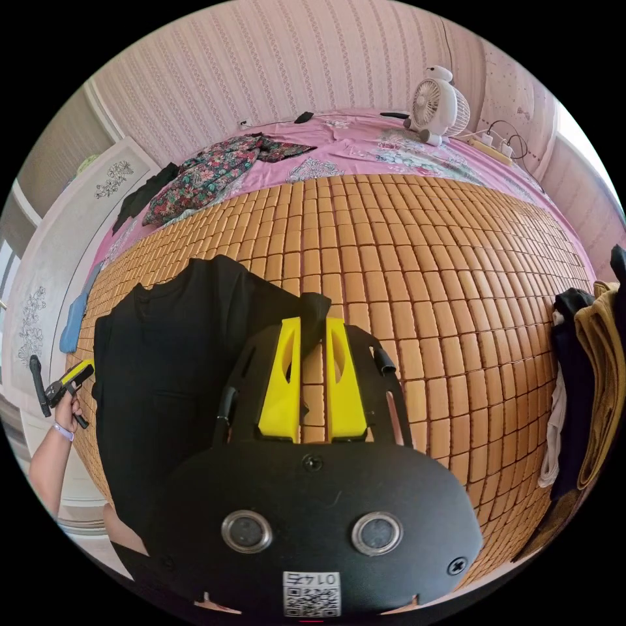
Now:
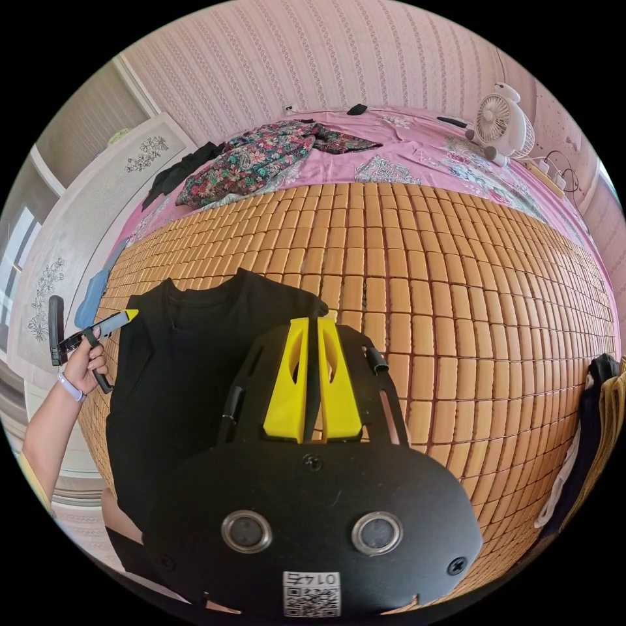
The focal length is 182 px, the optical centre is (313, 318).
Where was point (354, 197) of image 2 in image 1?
[283, 195]
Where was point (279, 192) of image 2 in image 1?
[225, 202]
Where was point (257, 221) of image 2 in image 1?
[206, 228]
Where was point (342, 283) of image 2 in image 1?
[266, 261]
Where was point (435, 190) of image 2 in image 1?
[356, 176]
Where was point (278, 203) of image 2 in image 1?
[223, 211]
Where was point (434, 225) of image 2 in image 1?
[349, 207]
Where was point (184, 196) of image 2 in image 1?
[149, 216]
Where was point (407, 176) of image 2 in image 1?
[333, 170]
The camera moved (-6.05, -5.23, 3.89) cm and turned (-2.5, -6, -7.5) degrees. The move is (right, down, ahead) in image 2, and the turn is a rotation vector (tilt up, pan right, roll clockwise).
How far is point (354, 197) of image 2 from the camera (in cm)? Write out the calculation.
Match in image 1: (283, 195)
Lens distortion: too large to triangulate
Estimated depth: about 24.7 cm
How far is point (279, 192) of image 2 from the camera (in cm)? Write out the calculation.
Match in image 1: (225, 202)
Lens distortion: too large to triangulate
Estimated depth: about 29.9 cm
